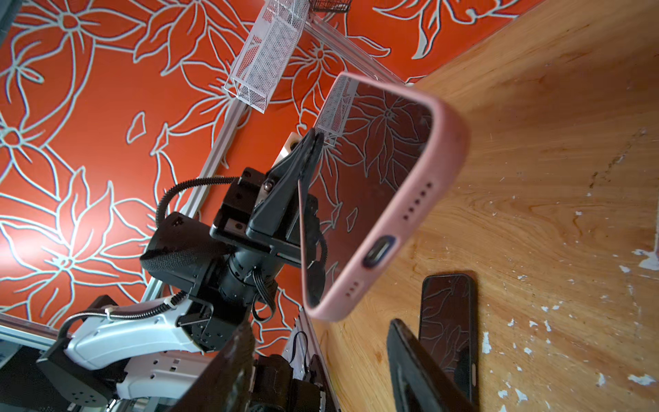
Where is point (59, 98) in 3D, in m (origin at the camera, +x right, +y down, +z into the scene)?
(-0.643, -0.232, 0.565)

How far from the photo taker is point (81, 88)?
1.885 ft

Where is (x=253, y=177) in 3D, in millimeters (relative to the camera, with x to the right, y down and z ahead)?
(-65, -19, 217)

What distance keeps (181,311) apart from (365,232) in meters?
0.308

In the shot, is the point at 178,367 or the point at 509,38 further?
the point at 509,38

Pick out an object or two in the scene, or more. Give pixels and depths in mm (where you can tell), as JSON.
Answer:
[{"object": "glossy dark-screened phone", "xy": [378, 142]}, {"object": "oval charging port", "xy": [379, 250], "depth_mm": 60}]

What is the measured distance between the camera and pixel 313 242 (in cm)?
9.7

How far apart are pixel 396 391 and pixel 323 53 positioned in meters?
0.800

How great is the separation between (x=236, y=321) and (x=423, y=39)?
68.8cm

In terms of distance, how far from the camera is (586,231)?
0.208 m

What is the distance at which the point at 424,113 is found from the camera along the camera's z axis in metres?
0.057

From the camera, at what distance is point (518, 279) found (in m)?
0.240

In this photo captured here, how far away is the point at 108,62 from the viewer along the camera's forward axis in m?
0.584

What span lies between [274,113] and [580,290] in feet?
2.263

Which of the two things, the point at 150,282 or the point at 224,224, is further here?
the point at 150,282

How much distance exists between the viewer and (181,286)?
245 mm

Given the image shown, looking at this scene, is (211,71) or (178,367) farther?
(211,71)

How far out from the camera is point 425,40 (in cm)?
57.6
